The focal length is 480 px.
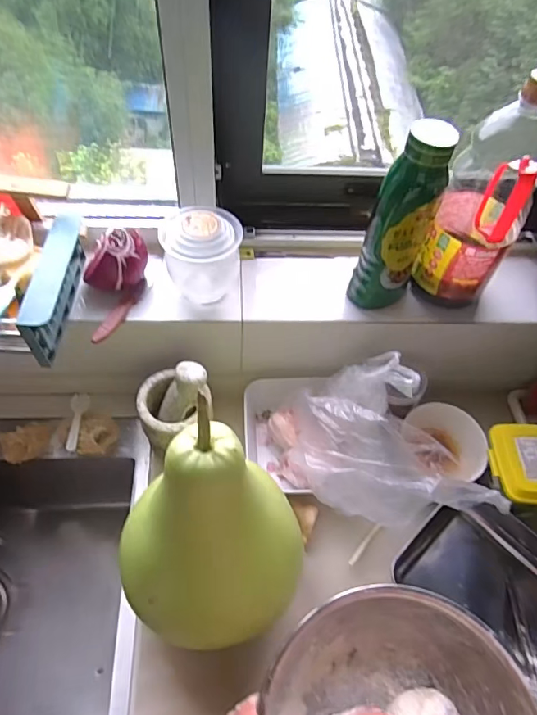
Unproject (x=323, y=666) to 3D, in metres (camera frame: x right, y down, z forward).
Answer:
(0.069, 0.387, 0.577)

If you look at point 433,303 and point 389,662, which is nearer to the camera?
point 389,662

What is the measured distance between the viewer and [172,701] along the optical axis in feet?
1.783

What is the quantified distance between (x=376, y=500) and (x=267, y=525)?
19.9cm

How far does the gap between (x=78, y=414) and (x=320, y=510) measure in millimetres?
389

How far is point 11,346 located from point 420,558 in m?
0.636

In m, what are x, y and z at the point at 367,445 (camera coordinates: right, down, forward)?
(0.118, 0.105, 0.561)

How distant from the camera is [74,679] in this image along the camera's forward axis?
27.61 inches

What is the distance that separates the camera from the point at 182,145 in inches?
24.23

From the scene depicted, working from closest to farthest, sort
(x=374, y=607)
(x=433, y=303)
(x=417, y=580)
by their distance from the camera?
(x=374, y=607), (x=417, y=580), (x=433, y=303)

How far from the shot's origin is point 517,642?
0.596 meters

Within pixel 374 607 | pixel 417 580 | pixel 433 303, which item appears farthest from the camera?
pixel 433 303

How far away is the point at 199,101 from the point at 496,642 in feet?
2.290

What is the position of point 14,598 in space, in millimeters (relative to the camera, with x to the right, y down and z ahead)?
(-424, 402, 775)

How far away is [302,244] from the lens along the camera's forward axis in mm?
757

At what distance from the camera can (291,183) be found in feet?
2.463

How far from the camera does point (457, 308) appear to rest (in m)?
0.719

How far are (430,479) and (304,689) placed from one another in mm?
298

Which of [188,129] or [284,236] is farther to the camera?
[284,236]

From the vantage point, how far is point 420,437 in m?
0.673

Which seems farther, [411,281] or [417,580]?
[411,281]

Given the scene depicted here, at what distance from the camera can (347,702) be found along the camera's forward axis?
1.811 ft

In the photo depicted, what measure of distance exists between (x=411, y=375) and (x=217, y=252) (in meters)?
0.292
